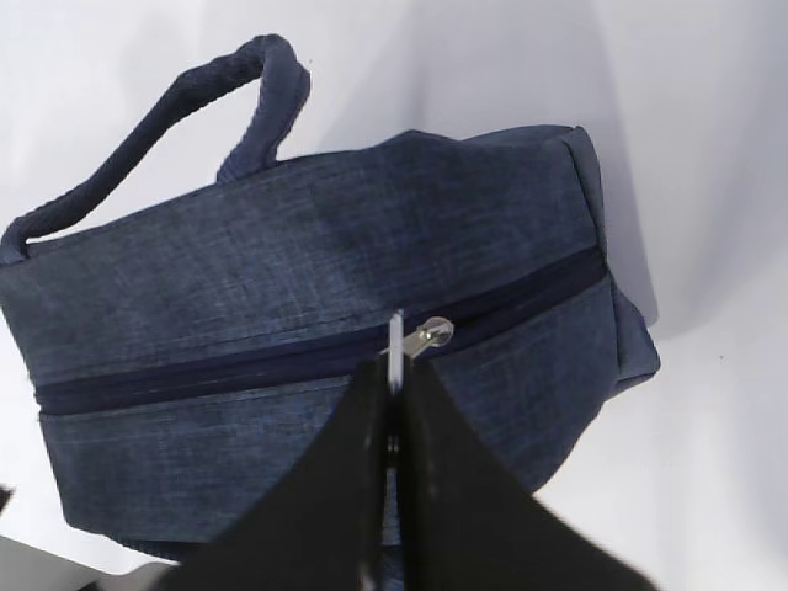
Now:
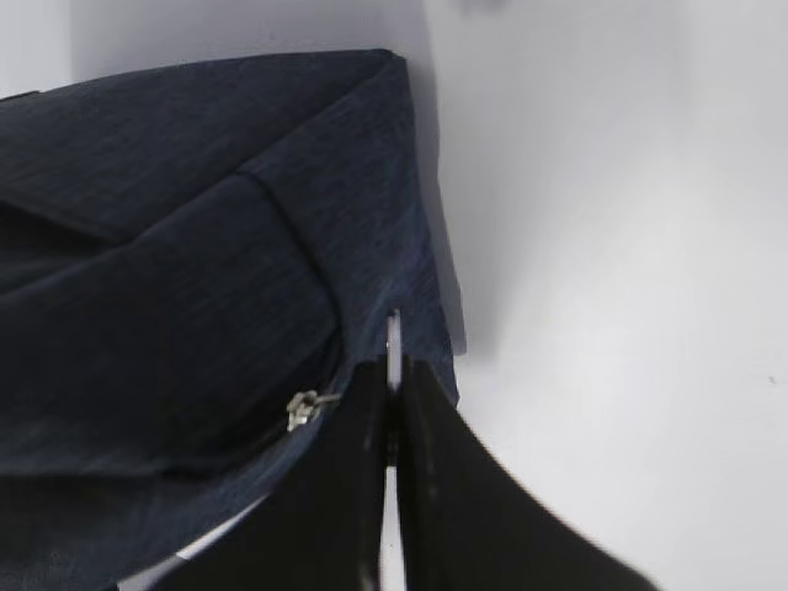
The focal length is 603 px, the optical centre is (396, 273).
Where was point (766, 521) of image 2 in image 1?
[598, 451]
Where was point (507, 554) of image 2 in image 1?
on the gripper
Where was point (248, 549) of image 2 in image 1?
on the gripper
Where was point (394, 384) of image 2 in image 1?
on the gripper
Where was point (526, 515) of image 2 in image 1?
on the gripper
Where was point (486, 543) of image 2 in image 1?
on the gripper
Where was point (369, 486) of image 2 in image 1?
on the gripper
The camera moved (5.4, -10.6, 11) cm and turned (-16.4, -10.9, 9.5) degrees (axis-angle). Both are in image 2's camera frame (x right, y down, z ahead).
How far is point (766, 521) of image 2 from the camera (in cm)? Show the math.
In image 1: (598, 451)
Lens distortion: small
With the camera's turn undone = (598, 451) rotated by (16.4, 10.9, -9.5) degrees = (740, 234)
Disparity in y = 234 − 521 = -287 px
Pixels from centre = 234 − 273 = -39 px
Depth = (focal length × move down − pixels from centre × move ahead) ÷ disparity = (603 × (-10.6) − (-39) × 11) ÷ (-287) = (-6391.8 − (-429)) ÷ (-287) = -5962.8 ÷ (-287) = 20.8 cm
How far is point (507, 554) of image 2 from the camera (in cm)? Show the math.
In image 1: it moves with the camera, so can't triangulate
Depth by eye ≈ 6.1 cm
